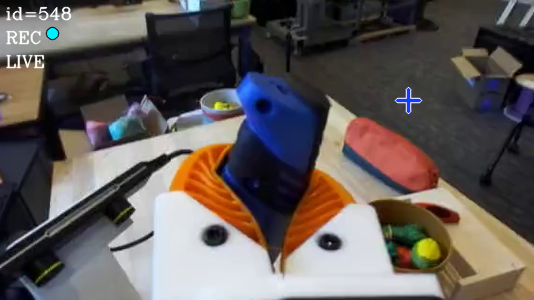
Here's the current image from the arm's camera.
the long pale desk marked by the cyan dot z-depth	2.0 m.
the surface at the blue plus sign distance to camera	3.1 m.
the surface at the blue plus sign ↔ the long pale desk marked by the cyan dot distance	2.7 m.
